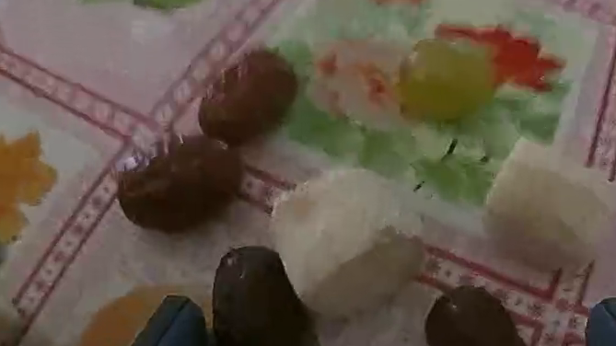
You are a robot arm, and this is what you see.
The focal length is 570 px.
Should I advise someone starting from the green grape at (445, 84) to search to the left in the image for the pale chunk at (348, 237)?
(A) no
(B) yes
B
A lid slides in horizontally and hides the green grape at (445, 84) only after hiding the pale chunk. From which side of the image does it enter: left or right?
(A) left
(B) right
A
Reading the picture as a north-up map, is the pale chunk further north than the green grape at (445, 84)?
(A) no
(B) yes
A
